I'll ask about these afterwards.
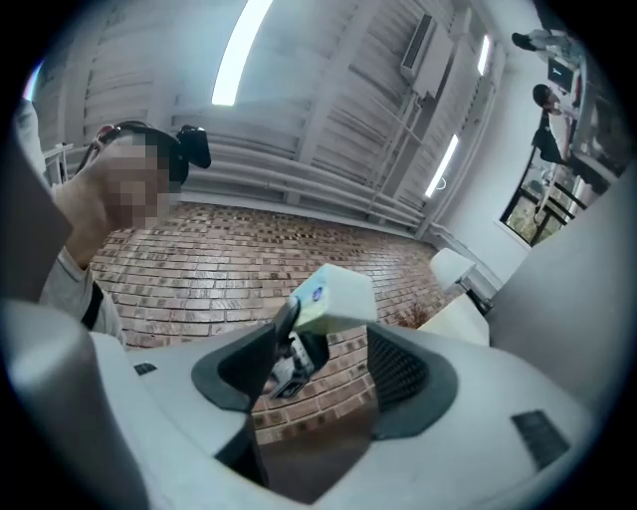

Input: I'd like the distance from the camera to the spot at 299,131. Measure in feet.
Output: about 4.9 feet
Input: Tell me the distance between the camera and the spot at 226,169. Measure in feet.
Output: about 4.0 feet
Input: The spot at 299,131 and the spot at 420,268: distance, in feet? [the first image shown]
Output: about 7.4 feet
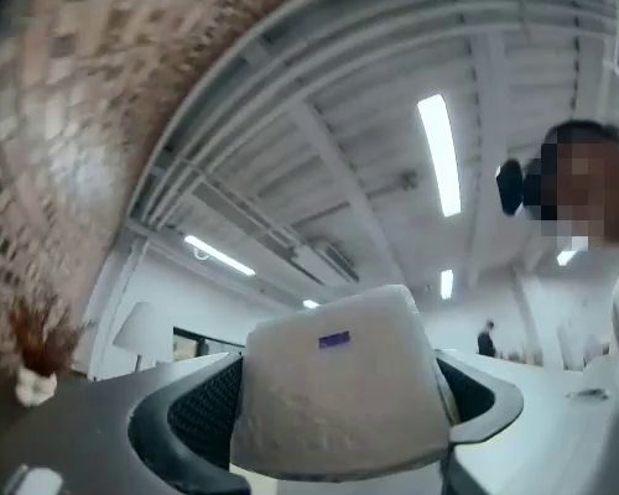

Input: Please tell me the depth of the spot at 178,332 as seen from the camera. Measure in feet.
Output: about 9.6 feet
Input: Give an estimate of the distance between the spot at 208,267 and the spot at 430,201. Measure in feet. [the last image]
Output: about 12.1 feet
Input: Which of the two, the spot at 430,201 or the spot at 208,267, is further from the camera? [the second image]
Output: the spot at 208,267
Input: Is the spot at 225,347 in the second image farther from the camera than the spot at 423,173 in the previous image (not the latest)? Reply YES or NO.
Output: YES
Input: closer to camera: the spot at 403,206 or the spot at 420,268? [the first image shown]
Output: the spot at 420,268
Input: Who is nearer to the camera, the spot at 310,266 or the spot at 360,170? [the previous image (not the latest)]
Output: the spot at 310,266
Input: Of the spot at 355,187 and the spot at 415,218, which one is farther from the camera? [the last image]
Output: the spot at 415,218
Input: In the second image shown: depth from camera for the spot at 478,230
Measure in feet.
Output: about 7.4 feet
